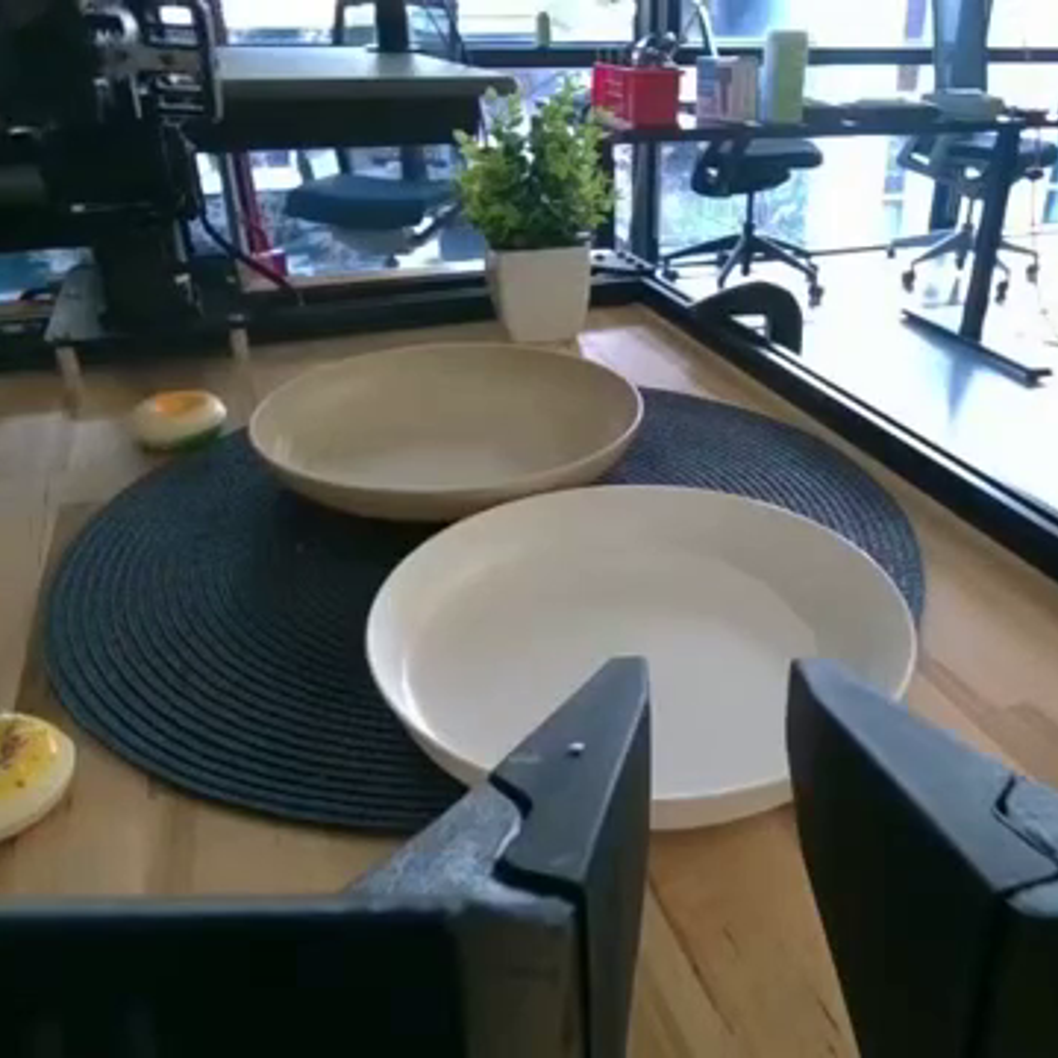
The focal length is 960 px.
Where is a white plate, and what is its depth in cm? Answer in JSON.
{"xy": [427, 430], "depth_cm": 52.7}
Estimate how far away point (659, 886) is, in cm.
27.1
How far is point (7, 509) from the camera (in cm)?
45.8
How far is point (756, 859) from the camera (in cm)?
27.9
